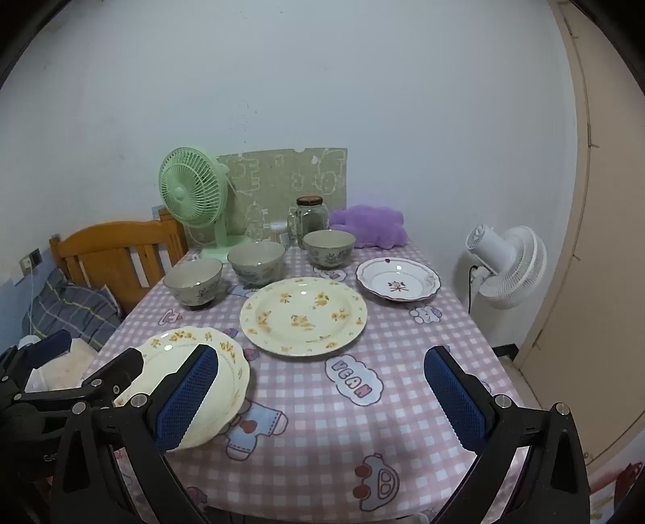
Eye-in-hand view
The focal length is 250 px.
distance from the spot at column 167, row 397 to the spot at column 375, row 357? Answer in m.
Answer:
0.317 m.
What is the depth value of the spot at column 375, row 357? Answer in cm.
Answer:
34.4 cm.
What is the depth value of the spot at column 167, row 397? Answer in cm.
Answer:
6.8 cm.
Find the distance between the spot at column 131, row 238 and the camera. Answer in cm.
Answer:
73.9 cm.
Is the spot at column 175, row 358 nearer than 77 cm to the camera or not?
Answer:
Yes.
